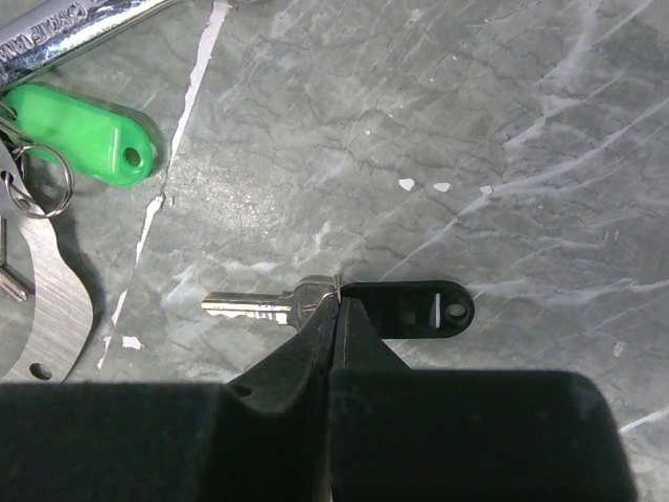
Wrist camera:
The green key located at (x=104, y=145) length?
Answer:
My estimate is 4.5cm.
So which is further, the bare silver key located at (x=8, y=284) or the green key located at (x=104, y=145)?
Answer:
That would be the bare silver key.
